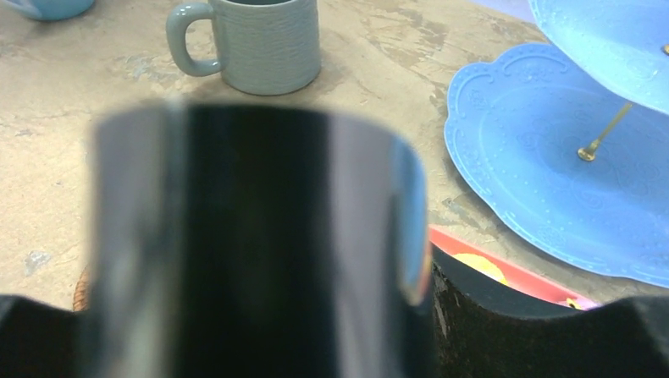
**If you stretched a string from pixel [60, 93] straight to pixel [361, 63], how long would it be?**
29.1 centimetres

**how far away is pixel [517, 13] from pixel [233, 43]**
36.9 centimetres

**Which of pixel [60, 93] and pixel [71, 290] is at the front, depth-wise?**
pixel [71, 290]

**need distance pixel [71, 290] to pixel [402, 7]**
44.7 centimetres

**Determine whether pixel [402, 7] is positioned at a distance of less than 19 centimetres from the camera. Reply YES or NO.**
NO

